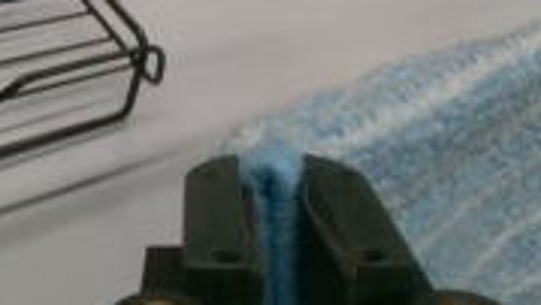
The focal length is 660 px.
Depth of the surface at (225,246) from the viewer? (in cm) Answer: around 8.1 centimetres
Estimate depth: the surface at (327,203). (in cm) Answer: around 9.1 centimetres
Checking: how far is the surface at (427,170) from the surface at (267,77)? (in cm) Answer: around 22.0 centimetres
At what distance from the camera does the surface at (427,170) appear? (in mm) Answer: around 134 millimetres
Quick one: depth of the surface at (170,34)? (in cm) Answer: around 34.8 centimetres
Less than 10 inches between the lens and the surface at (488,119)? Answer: yes
